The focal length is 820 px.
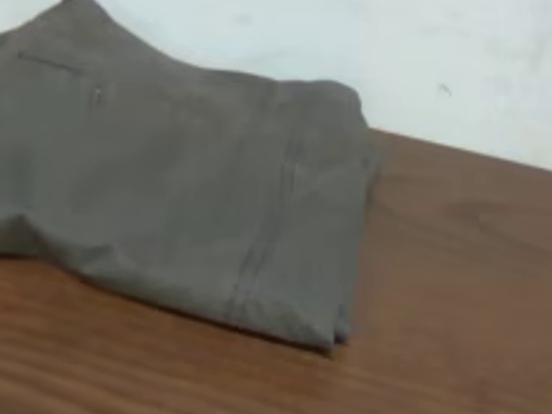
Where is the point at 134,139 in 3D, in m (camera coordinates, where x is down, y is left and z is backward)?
(-0.035, 0.073, -0.435)

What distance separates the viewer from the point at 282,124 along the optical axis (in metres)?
0.497

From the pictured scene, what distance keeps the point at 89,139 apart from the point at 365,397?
193 mm

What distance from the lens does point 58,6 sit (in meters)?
0.537

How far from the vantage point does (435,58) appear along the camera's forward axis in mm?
567

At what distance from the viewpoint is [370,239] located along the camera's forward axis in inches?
18.55

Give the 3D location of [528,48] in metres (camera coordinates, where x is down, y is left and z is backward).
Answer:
(-0.107, -0.172, -0.552)

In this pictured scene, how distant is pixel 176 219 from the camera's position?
0.409 metres

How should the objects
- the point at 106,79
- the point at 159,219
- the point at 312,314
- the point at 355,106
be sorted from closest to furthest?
the point at 312,314 < the point at 159,219 < the point at 106,79 < the point at 355,106

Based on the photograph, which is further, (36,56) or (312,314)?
(36,56)

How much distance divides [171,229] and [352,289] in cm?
9.3

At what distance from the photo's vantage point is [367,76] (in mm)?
581

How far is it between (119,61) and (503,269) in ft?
0.864

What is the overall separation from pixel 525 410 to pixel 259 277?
0.137 meters

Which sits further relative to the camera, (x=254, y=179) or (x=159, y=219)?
(x=254, y=179)

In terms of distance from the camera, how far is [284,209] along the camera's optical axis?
425 mm

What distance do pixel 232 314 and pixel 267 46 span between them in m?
0.266

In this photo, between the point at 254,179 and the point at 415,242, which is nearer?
the point at 254,179

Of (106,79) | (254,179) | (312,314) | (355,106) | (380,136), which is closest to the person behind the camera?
(312,314)

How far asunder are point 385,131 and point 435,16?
92mm

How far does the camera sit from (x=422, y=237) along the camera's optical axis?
1.587ft

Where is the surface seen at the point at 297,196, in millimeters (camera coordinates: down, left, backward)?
(-5, -12, -434)

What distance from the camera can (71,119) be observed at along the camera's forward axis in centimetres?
43.6
